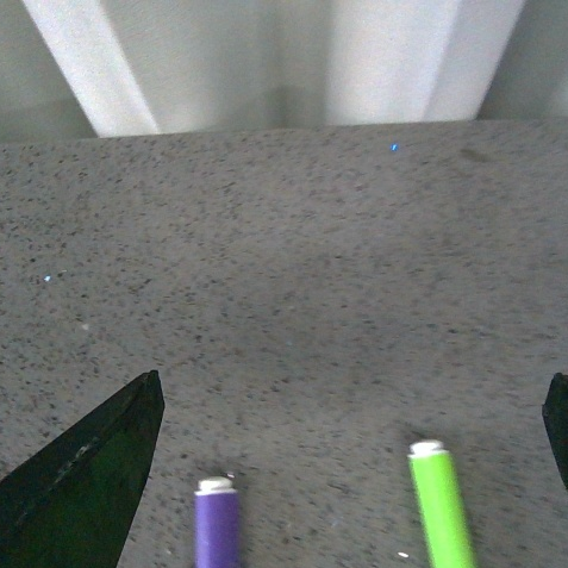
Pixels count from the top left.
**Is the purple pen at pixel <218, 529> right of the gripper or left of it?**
Left

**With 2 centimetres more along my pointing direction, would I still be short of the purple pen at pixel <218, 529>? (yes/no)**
Yes

